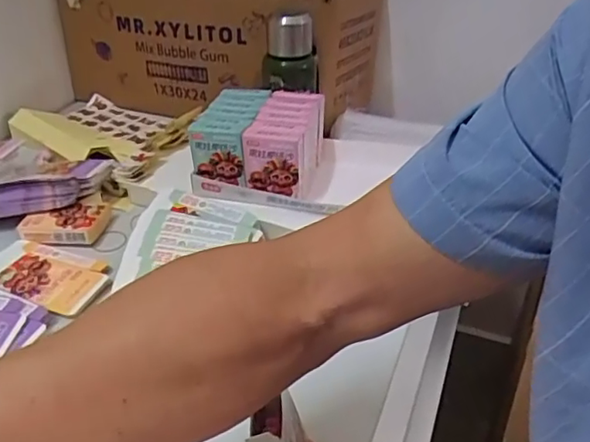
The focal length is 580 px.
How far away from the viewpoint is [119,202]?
2.680 feet

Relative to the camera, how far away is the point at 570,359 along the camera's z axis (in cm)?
27.7

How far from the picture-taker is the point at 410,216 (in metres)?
0.280

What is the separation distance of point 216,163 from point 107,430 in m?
0.496

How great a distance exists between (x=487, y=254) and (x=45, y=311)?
0.475 m

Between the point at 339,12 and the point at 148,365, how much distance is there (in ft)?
2.632

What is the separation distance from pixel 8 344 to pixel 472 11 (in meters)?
1.185

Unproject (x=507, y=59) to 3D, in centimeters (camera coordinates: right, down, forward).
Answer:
(52.4, -39.9, 143.2)

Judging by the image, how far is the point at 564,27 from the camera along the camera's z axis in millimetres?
257

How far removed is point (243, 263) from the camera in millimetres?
308

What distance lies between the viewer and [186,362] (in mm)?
276

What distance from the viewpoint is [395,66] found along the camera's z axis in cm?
117.1

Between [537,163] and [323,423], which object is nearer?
[537,163]

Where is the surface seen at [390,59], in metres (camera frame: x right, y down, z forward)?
(0.192, -0.325, 1.160)

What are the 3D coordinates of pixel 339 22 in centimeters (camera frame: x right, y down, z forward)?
(7.3, -32.9, 95.3)

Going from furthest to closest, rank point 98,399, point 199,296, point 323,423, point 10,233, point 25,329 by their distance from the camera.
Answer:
point 10,233 → point 25,329 → point 323,423 → point 199,296 → point 98,399

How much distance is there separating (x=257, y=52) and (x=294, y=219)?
428mm

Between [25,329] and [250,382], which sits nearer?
[250,382]

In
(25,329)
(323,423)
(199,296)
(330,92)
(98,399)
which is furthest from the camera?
(330,92)

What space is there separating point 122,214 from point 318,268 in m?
0.548

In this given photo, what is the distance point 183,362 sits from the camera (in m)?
0.275

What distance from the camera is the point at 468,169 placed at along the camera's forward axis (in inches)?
10.55

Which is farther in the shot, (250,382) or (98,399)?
(250,382)
